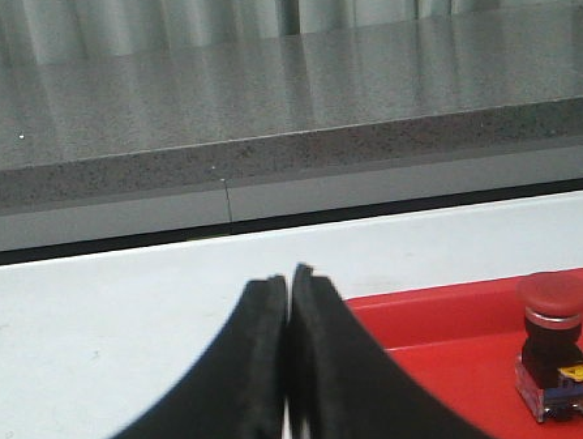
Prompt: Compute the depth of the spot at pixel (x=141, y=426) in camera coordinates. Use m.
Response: 0.071 m

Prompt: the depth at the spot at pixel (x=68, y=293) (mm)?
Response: 574 mm

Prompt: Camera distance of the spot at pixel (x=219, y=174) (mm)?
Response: 620 mm

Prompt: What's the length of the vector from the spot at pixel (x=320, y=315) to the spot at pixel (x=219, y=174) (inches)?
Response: 20.8 in

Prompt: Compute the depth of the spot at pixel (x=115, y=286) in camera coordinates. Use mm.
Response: 578 mm

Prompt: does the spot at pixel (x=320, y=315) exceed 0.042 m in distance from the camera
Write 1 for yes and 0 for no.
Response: 1

